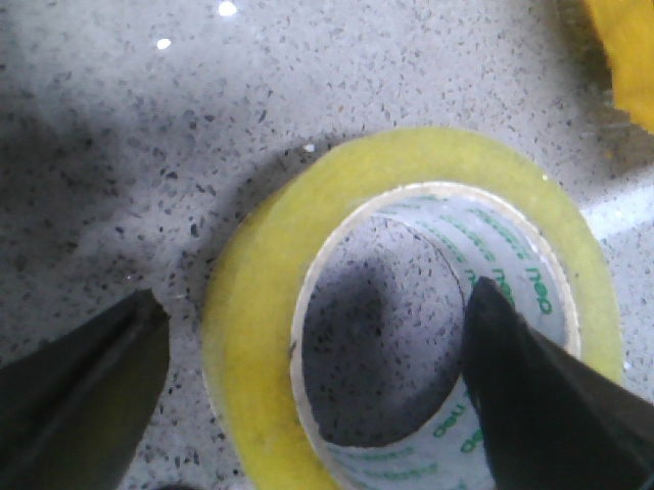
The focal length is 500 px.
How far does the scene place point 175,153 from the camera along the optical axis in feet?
0.497

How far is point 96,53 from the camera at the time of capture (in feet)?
0.483

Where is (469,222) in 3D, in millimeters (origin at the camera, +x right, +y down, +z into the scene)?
(41, 0, 145)

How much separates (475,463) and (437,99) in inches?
4.74

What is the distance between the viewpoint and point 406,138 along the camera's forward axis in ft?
0.406

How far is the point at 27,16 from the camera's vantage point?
142 mm

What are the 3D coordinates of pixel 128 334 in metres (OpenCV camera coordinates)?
(-0.035, 0.020, 0.089)

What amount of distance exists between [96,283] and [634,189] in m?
0.208

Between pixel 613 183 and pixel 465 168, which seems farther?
pixel 613 183

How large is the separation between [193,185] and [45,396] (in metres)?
0.091

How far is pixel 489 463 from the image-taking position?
0.320 feet

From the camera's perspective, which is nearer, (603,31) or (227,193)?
(227,193)

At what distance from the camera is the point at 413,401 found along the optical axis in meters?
0.168

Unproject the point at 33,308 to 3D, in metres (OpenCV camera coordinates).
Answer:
(-0.079, 0.023, 0.135)

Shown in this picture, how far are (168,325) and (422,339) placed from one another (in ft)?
0.313

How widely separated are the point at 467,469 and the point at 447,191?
0.074 m

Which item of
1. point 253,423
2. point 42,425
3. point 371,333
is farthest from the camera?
point 371,333

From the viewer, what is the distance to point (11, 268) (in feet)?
0.440

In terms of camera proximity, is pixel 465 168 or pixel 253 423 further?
pixel 465 168

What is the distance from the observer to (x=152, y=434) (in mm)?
141

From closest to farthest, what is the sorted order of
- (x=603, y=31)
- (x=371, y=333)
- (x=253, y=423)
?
(x=253, y=423)
(x=371, y=333)
(x=603, y=31)

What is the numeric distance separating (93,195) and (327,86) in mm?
82

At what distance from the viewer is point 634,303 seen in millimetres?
206
